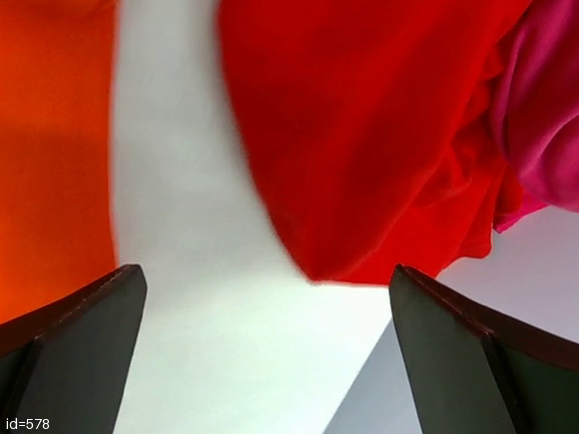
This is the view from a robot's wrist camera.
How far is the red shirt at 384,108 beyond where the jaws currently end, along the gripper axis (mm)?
48
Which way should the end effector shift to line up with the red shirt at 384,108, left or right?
right
